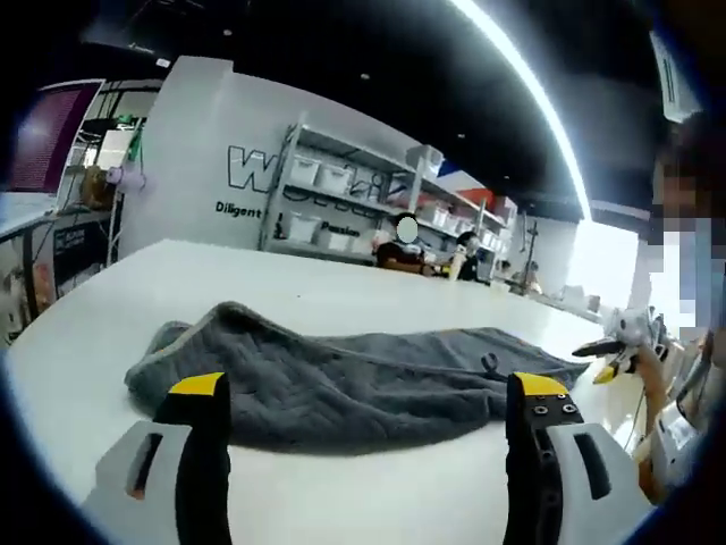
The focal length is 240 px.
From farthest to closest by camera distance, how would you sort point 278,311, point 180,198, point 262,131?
point 262,131 > point 180,198 > point 278,311

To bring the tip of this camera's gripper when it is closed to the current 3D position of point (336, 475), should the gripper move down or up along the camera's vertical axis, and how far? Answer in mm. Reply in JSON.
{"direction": "down", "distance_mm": 90}

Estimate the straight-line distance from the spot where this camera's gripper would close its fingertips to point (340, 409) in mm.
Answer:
87

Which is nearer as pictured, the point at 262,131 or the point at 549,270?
the point at 262,131

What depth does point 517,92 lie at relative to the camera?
1.643 meters

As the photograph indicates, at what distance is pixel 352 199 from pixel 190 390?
2.390 m

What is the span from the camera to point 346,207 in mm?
3004

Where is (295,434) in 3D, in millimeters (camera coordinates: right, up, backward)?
(-52, -118, -141)

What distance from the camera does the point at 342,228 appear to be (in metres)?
3.037

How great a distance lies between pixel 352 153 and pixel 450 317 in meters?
2.451

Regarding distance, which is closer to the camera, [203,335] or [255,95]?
[203,335]

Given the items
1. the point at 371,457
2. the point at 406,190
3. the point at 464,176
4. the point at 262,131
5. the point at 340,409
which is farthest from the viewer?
the point at 464,176

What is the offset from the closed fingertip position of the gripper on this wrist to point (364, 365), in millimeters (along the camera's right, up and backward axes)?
(-1, -62, -153)

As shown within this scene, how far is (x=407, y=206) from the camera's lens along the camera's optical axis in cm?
301.1

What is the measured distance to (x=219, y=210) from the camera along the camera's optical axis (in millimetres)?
2176

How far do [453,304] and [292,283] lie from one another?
1.750 ft

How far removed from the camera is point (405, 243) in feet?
6.845

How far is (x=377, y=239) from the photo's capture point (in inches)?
104.87

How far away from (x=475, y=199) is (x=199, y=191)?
4.889 meters

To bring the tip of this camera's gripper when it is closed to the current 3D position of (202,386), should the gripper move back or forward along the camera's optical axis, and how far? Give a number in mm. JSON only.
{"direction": "back", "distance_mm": 45}

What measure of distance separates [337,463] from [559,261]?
6361 millimetres

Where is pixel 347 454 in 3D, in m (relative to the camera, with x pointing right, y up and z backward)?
(-0.014, -0.135, -0.140)

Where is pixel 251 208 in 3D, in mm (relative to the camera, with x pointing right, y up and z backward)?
(-1283, 706, -2374)

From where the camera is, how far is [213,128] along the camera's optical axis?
184.5cm

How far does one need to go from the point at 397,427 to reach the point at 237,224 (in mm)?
2678

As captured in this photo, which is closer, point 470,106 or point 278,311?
point 278,311

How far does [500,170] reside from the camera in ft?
12.174
